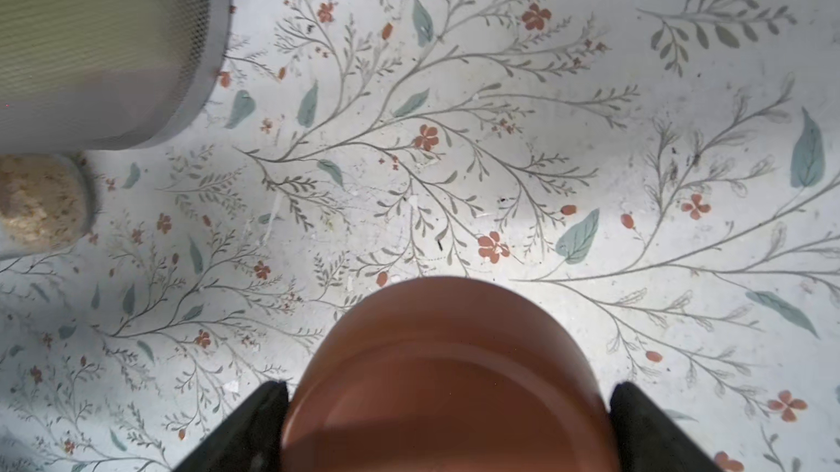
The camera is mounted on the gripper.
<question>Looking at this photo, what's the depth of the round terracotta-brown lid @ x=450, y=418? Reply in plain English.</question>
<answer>7.8 cm.</answer>
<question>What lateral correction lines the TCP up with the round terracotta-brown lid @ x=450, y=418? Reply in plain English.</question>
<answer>Looks like 0.1 cm to the left.</answer>
